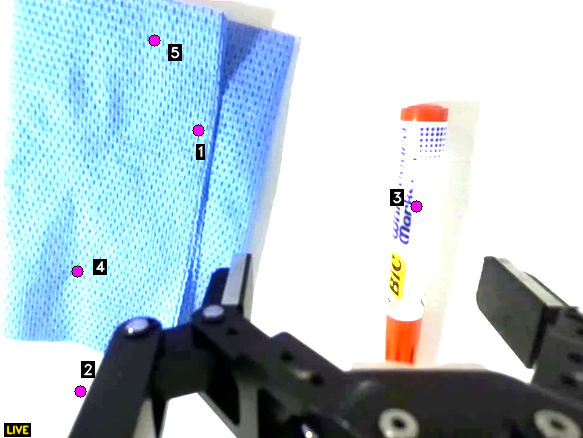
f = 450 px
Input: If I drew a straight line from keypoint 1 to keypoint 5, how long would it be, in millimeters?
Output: Around 43 mm.
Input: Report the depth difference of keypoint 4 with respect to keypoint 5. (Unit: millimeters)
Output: Around 46 mm.
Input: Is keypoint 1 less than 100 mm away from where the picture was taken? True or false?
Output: False.
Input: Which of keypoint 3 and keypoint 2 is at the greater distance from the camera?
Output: Keypoint 2.
